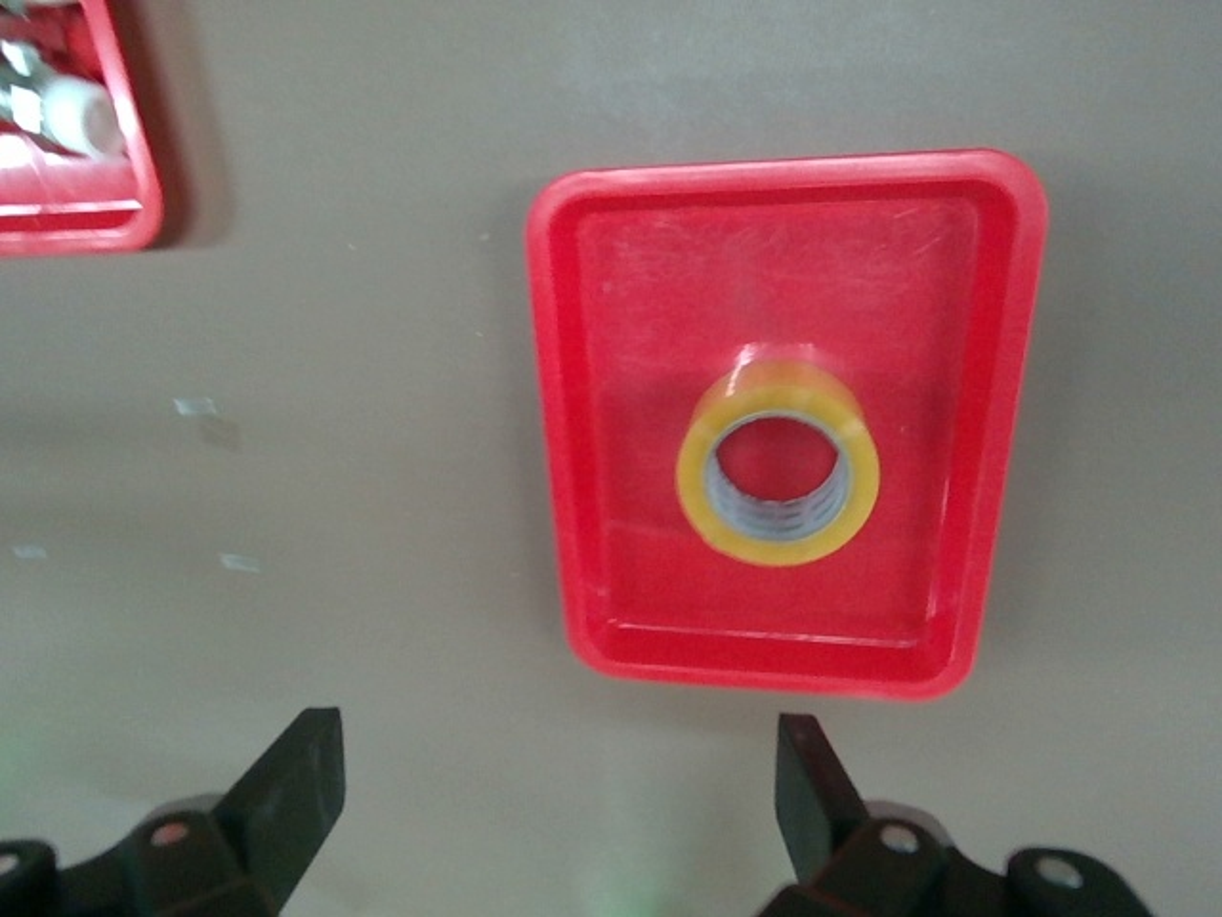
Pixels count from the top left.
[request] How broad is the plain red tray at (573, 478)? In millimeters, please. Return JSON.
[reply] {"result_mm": 265}
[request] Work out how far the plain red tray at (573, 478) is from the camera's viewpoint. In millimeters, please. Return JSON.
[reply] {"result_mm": 468}
